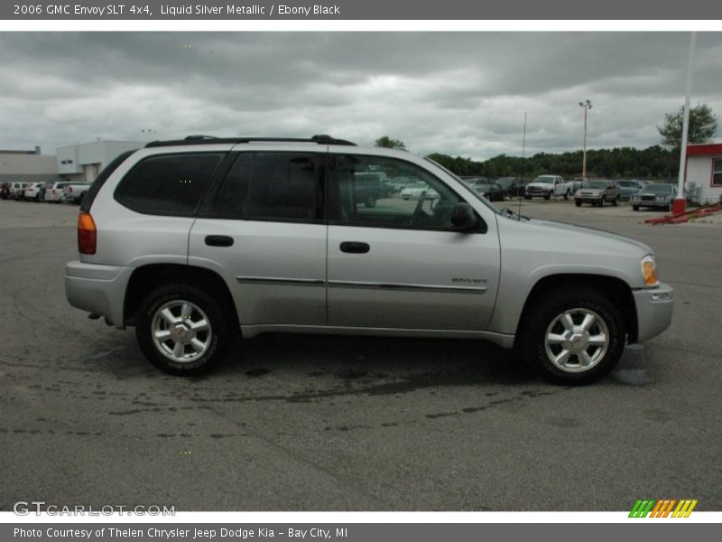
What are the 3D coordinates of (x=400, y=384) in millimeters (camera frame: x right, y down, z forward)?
(309, 891, 4820)

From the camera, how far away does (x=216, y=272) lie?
4.70 meters

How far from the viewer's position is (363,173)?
4754mm

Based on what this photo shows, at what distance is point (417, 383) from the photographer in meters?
4.84

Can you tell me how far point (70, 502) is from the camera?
10.2 feet

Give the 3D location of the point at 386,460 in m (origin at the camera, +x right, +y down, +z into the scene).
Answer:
(0.15, 1.09, 3.55)

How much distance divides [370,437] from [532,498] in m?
1.10

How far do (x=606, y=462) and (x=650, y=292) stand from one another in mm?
1676

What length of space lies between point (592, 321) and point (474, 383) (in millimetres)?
1018

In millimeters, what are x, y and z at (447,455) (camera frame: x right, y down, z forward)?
(506, 1084, 3598)

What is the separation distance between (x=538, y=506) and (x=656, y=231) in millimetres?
18435

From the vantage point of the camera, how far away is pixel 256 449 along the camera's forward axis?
3.68 m

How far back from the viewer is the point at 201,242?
15.4ft

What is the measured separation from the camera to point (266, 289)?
4684mm

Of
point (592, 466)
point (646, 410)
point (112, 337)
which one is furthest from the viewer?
point (112, 337)

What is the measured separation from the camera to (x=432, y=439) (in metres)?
3.82

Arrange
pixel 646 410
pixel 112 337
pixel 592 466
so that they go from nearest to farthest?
1. pixel 592 466
2. pixel 646 410
3. pixel 112 337

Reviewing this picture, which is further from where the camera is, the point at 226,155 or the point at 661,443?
the point at 226,155

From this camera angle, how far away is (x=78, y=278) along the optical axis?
4887 mm

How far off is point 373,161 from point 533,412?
87.1 inches

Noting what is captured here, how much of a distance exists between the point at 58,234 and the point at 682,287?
16124mm

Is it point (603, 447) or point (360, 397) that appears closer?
point (603, 447)

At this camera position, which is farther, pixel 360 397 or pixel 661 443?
pixel 360 397
